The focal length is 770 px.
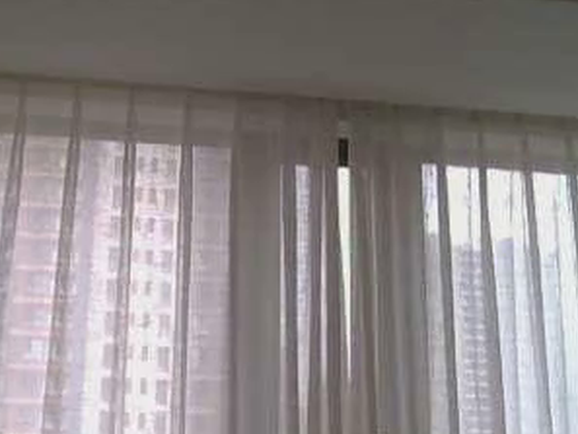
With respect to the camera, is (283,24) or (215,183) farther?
(215,183)

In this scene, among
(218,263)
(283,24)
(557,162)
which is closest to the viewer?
(283,24)

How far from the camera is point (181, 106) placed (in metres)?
2.652

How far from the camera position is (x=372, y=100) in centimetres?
286.2

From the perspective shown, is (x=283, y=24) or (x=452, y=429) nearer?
(x=283, y=24)

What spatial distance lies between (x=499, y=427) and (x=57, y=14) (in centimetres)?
188.8

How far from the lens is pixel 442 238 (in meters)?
2.772

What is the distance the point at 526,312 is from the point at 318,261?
739mm

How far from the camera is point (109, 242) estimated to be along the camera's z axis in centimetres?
245.0

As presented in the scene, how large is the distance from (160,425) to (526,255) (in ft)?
4.588

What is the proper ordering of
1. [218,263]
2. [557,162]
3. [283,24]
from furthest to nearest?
[557,162], [218,263], [283,24]

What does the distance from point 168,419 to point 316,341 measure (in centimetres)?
54.7

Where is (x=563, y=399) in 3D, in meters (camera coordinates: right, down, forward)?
(0.901, 0.614, 2.689)

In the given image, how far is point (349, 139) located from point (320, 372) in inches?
32.89

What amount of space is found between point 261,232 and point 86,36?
0.861 metres

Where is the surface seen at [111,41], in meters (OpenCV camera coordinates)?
(-0.511, -0.506, 2.201)

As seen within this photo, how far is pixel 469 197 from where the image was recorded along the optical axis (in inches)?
111.90

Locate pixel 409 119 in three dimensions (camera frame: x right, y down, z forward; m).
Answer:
(0.417, -0.343, 2.878)

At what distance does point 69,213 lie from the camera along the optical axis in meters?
2.437

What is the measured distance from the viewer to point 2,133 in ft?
8.105

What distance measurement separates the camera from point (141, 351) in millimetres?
2371

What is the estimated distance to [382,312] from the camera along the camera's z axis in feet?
8.656
